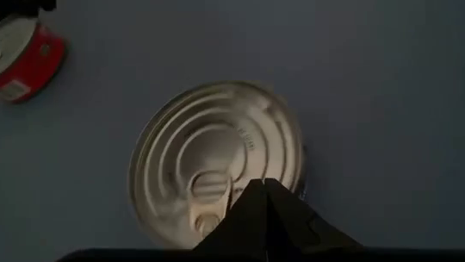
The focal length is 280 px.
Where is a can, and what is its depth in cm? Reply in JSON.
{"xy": [220, 139], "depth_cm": 13.0}
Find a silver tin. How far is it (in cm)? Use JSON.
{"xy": [2, 45], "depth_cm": 25.6}
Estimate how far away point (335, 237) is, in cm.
6.2
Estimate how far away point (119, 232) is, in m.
0.167
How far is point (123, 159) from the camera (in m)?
0.190
